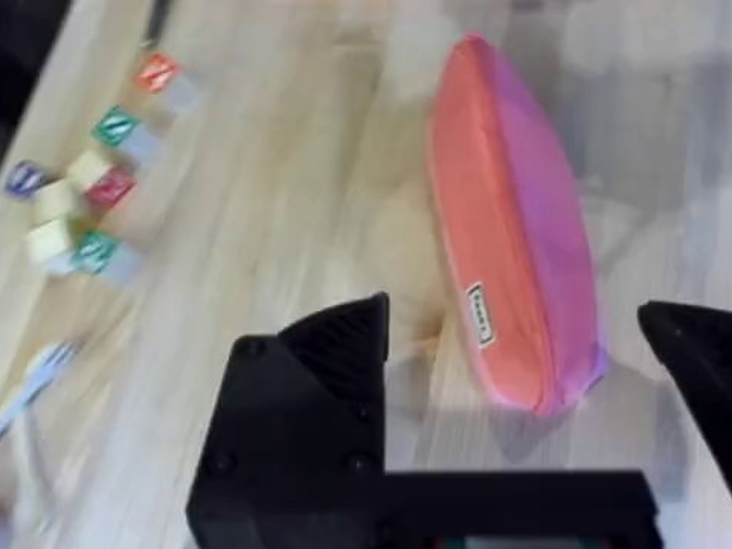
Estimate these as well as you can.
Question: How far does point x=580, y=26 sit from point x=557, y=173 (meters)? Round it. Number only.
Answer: 0.17

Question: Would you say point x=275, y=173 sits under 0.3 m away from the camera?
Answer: No.

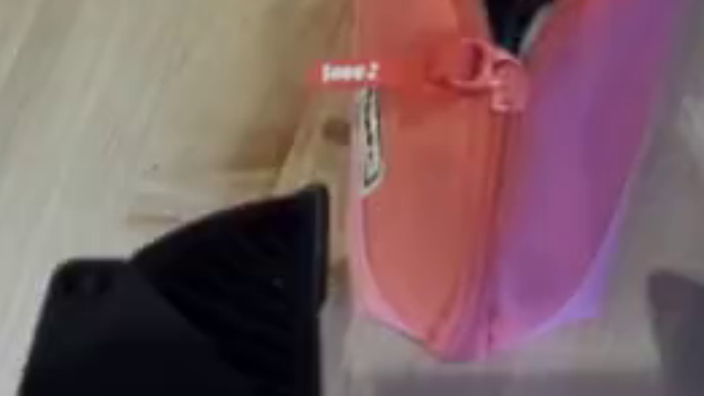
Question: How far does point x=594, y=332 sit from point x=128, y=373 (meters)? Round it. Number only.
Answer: 0.21

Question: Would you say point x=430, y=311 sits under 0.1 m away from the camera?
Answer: No.

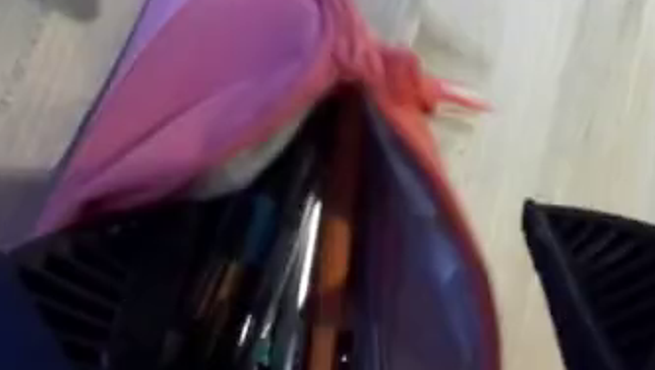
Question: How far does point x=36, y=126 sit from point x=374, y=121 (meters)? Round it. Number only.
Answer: 0.11

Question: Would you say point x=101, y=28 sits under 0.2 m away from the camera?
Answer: No.

